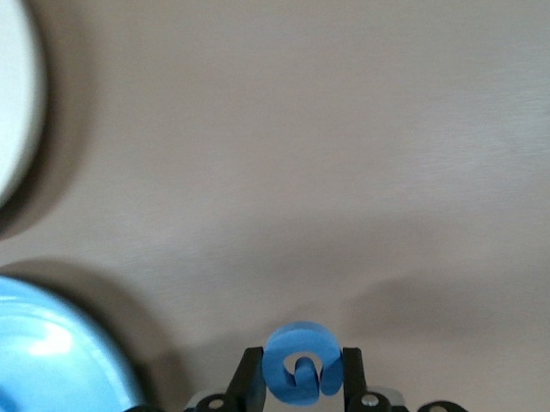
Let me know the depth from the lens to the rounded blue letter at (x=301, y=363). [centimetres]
Approximately 15.1 centimetres.
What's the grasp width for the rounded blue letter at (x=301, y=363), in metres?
Somewhere near 0.030 metres.
